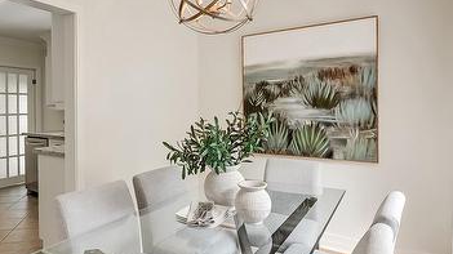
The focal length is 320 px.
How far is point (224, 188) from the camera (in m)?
1.83
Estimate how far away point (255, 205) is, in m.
1.68
